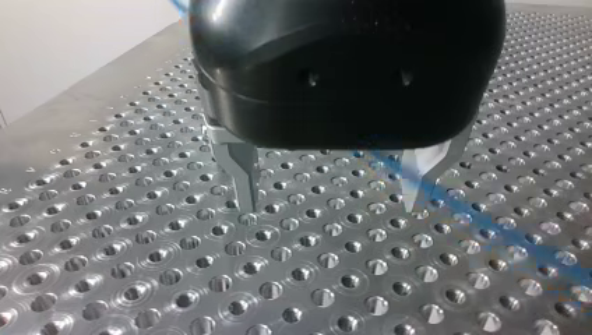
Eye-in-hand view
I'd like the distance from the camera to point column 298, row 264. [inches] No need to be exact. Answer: 7 in.
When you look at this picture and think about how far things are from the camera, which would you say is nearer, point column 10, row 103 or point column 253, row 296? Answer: Point column 253, row 296.
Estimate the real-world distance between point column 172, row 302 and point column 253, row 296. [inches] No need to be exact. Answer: 1 in.
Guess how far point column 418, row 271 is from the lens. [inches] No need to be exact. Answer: 7 in.
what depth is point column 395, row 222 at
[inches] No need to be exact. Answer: 8 in.
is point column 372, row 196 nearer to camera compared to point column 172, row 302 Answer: No.
